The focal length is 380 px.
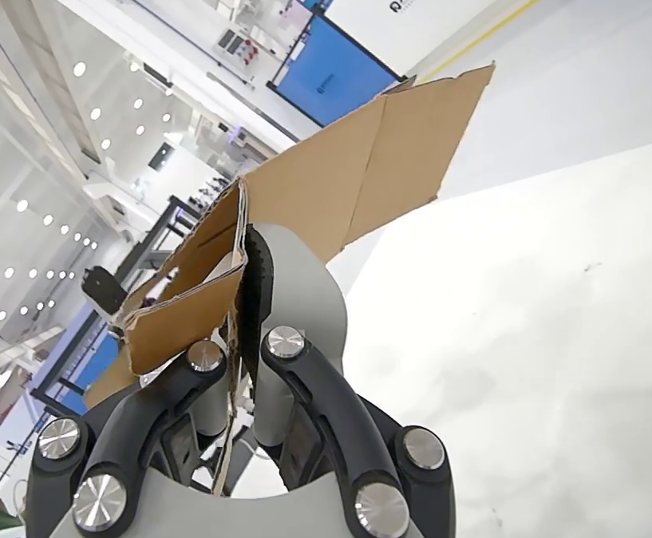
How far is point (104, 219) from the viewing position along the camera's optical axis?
5863mm

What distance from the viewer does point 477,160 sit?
2.08 m

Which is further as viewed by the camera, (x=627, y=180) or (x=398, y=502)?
(x=627, y=180)

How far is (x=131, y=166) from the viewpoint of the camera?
5568 mm

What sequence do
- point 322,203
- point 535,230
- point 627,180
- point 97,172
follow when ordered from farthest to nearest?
point 97,172, point 535,230, point 627,180, point 322,203

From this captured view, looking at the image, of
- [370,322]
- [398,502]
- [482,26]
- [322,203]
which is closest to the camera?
[398,502]

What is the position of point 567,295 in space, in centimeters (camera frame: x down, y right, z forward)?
(2.3, 20.8, 36.9)

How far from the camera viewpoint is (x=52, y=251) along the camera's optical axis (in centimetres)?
556.9

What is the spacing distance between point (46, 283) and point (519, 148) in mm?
6667

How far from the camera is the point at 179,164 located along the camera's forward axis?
218.41 inches

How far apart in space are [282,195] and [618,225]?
1.137 feet

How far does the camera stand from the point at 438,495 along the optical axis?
0.238 ft

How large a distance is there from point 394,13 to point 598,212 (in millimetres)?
3497

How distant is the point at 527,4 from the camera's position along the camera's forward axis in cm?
251.9

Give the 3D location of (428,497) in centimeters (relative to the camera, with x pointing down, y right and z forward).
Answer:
(4.0, 1.7, 7.2)

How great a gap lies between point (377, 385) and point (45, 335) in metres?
6.93

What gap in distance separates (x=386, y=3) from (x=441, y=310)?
3.46 metres

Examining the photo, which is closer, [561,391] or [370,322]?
[561,391]

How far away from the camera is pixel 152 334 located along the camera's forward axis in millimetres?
81

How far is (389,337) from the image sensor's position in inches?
21.51

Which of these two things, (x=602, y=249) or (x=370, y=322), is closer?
(x=602, y=249)

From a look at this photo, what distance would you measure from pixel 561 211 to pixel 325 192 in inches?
14.02

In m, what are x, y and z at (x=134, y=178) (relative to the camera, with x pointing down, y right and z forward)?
(-1.437, -3.102, 5.604)
